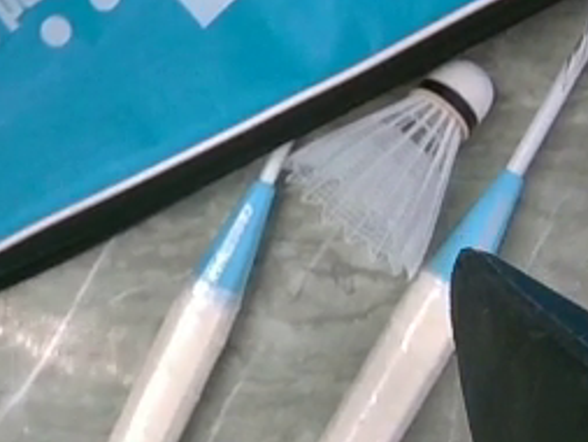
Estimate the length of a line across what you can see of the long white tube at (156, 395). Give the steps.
Actual size ≈ 2.5 cm
Edge pixels: (135, 385), (192, 413)
Size in the image = √((192 − 135)² + (413 − 385)²) = 64 px
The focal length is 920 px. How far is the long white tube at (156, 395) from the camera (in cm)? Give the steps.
Distance from the camera = focal length × actual size ÷ size in the image = 920 × 2.5 ÷ 64 = 35.9 cm
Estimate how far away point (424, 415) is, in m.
0.36
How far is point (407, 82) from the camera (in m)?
0.35
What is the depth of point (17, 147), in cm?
36.5
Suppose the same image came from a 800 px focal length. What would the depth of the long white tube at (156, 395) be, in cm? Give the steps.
Distance from the camera = focal length × actual size ÷ size in the image = 800 × 2.5 ÷ 64 = 31.2 cm
